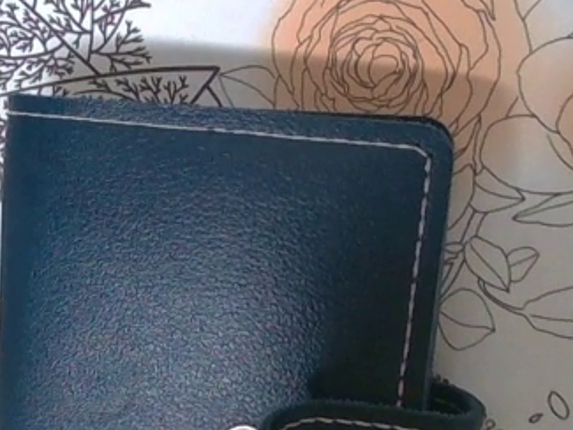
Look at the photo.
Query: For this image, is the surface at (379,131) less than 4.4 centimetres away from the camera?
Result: No
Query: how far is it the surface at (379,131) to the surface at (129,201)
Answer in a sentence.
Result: The surface at (379,131) and the surface at (129,201) are 4 centimetres apart.
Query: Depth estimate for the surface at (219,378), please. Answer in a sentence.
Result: From the lens, the surface at (219,378) is about 11 centimetres away.
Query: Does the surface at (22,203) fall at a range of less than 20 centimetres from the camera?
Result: Yes
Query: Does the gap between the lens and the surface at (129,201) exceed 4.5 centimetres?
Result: Yes
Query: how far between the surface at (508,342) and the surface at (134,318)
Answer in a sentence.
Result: The vector from the surface at (508,342) to the surface at (134,318) has a length of 6 centimetres.
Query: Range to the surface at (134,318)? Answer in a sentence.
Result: The surface at (134,318) is at a depth of 11 centimetres.
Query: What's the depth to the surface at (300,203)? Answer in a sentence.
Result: From where the picture was taken, the surface at (300,203) is about 10 centimetres away.
